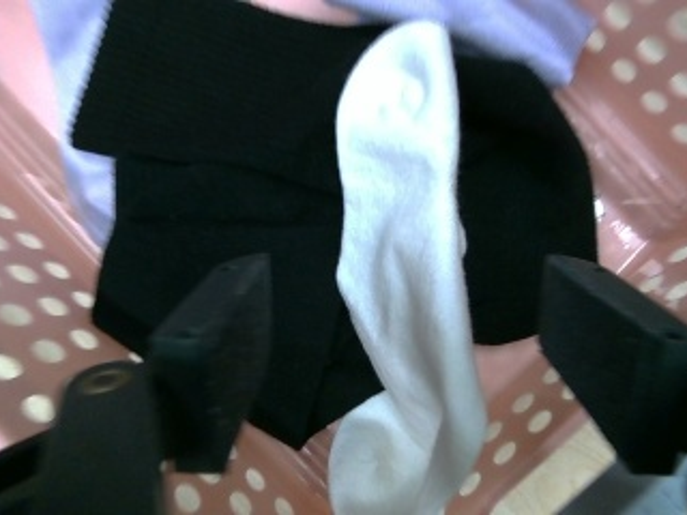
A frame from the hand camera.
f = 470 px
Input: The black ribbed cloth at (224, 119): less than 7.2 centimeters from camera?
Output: No
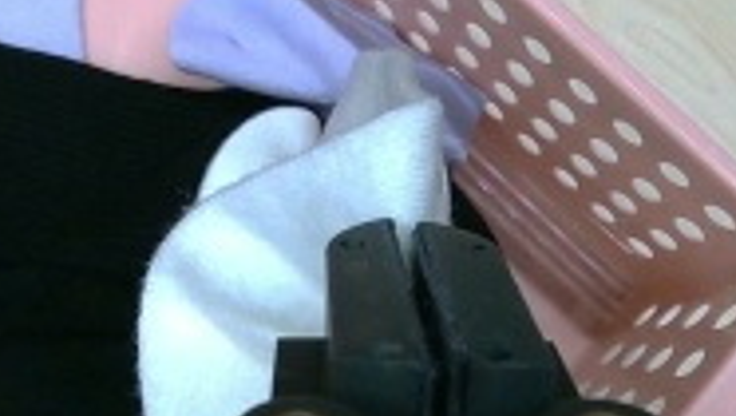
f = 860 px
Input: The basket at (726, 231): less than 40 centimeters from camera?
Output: Yes
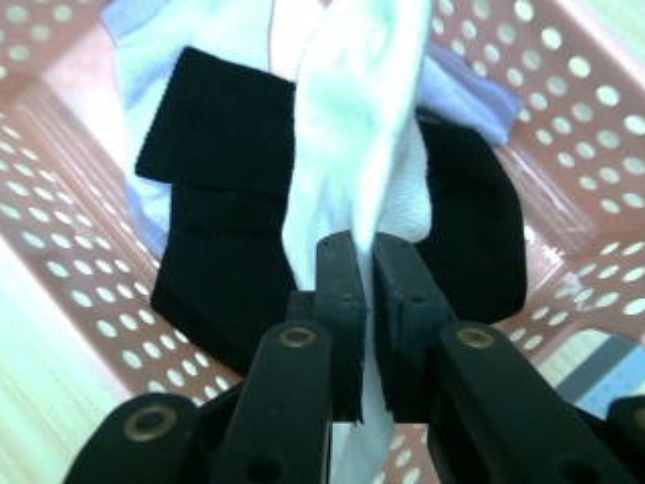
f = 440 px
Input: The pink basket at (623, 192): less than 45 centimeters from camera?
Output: Yes
